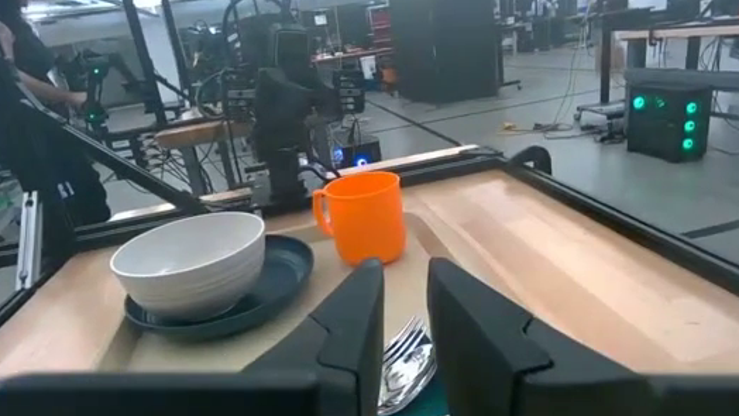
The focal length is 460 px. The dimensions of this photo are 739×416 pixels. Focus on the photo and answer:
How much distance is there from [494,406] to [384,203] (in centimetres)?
42.4

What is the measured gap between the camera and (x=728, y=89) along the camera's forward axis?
2986 mm

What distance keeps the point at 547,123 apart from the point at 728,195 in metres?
2.089

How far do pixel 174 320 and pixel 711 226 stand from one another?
9.051ft

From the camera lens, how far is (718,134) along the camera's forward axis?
347.3 cm

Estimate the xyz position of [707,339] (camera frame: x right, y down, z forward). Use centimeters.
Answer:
(25.7, 10.0, 34.3)

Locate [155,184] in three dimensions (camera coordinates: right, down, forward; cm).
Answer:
(-33.8, -3.8, 71.3)

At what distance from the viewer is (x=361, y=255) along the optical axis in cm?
50.9

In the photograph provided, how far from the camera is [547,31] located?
545.6 centimetres

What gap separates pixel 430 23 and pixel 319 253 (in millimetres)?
5350

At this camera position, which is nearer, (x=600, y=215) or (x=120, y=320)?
(x=120, y=320)

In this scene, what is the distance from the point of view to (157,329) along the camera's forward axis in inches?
15.93

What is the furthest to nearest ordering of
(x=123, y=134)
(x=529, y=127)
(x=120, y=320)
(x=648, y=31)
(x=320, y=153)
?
(x=529, y=127) > (x=648, y=31) > (x=123, y=134) > (x=320, y=153) > (x=120, y=320)

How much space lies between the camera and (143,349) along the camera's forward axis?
43.1cm

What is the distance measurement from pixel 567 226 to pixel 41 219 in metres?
0.740

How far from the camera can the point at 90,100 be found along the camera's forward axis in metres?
1.982

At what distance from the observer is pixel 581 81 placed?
17.161 feet

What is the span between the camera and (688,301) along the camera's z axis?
387 mm

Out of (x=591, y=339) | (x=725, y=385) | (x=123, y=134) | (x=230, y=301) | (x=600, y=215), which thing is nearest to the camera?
(x=725, y=385)

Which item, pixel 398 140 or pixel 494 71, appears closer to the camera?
pixel 398 140

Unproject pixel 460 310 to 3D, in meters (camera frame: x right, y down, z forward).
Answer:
(0.017, 0.019, 0.086)

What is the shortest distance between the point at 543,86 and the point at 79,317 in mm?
5888

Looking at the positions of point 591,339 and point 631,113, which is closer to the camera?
point 591,339
